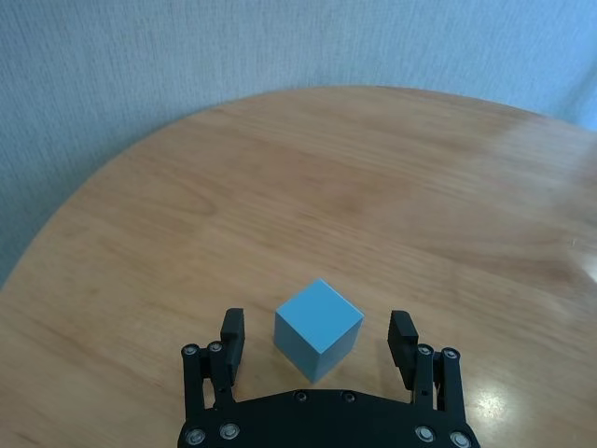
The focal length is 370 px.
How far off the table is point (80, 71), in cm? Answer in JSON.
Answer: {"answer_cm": 5.5}
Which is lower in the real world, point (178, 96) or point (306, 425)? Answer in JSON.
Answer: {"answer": "point (178, 96)"}
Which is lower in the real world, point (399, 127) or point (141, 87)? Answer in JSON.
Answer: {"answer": "point (399, 127)"}
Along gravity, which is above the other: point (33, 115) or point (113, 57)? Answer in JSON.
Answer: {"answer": "point (113, 57)"}
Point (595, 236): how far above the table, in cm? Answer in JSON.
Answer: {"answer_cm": 0.0}
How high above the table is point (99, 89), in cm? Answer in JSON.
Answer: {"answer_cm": 3.7}
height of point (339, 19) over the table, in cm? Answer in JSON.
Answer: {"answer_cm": 6.7}
